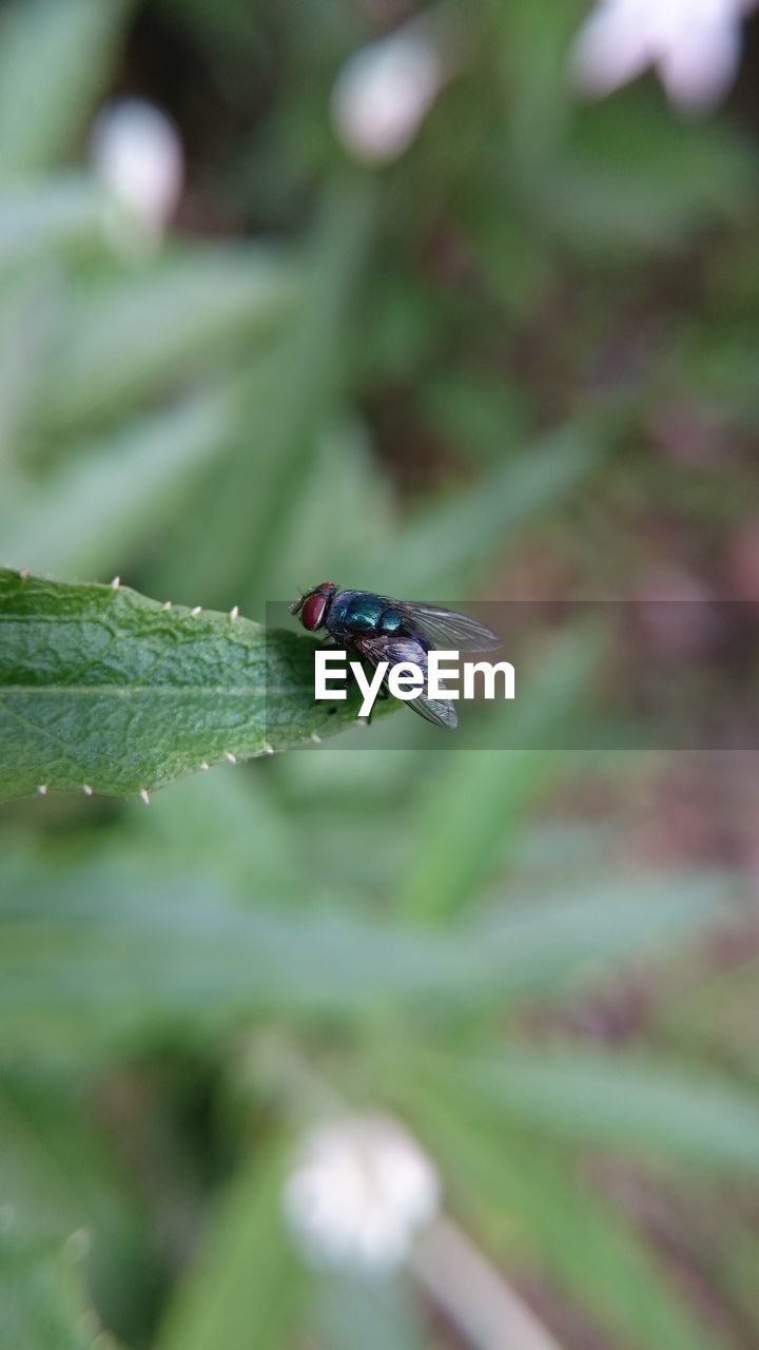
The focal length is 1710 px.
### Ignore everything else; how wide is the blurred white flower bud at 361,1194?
11 millimetres

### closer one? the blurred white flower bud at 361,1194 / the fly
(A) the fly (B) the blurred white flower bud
(A) the fly

